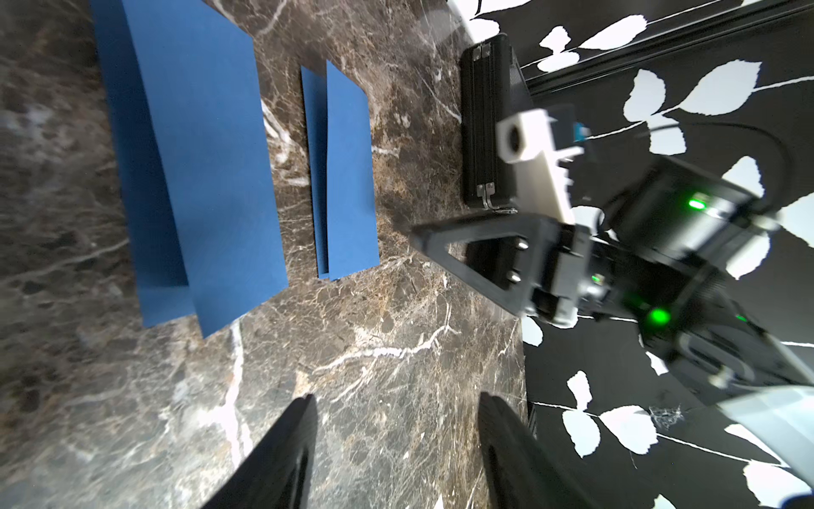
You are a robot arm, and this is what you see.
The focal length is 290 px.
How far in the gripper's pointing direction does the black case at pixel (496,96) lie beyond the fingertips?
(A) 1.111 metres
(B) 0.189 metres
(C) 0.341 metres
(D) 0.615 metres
C
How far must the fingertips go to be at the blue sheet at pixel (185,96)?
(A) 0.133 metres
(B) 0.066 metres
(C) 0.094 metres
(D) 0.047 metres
A
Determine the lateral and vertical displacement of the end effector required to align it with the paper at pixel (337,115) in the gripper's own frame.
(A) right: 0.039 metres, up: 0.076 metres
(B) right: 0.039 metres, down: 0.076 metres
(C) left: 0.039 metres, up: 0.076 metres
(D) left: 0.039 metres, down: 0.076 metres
C
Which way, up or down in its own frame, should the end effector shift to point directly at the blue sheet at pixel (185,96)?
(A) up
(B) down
A
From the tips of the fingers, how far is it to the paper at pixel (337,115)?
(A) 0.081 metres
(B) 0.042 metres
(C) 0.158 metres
C
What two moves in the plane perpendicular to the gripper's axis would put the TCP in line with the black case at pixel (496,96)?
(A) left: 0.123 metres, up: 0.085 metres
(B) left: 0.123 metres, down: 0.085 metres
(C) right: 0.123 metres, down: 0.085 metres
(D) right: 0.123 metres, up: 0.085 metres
D
